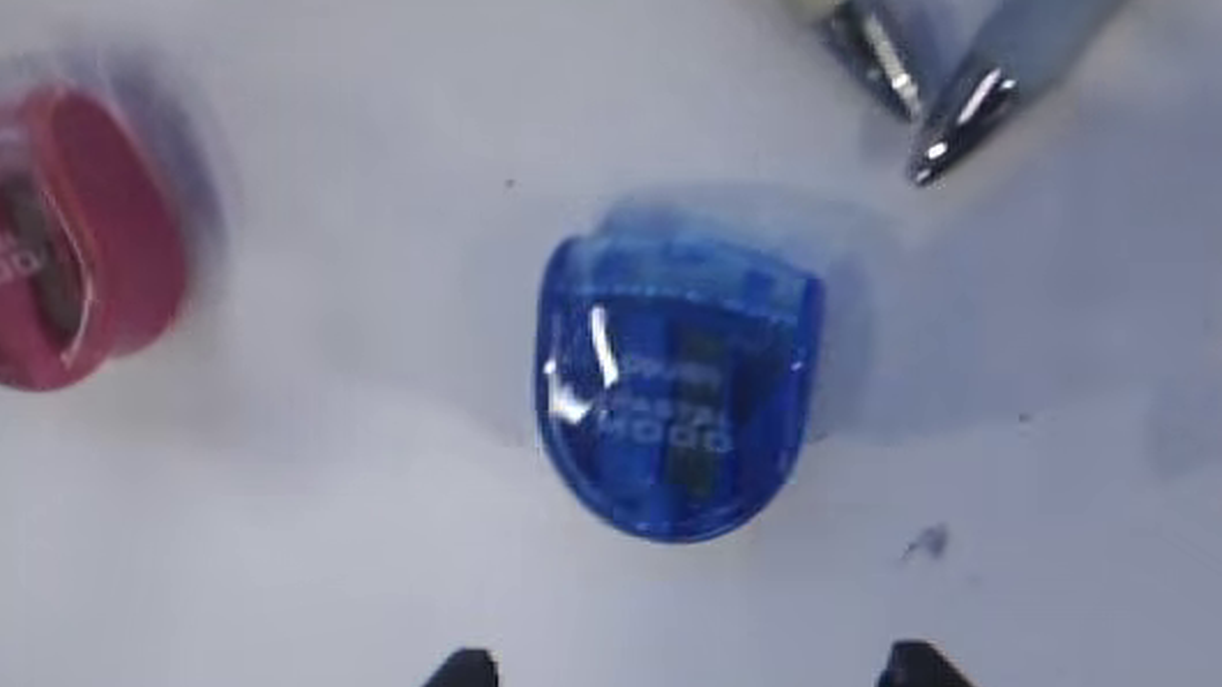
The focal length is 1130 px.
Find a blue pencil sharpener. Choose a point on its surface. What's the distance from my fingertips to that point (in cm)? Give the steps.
Where the fingertips would meet: pixel (680, 677), depth ≈ 12.1 cm
Blue pencil sharpener: pixel (679, 344), depth ≈ 14.2 cm
Ahead = object depth - fingertip depth = 14.2 - 12.1 = 2.1 cm
Right of the fingertips ≈ 0.0 cm
Down from the fingertips ≈ -3.7 cm
Distance = √(ahead² + right² + down²) = √(2.1² + 0.0² + (-3.7)²) = 4.3 cm
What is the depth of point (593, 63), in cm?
14.9
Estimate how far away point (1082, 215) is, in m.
0.145
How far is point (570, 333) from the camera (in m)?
0.145
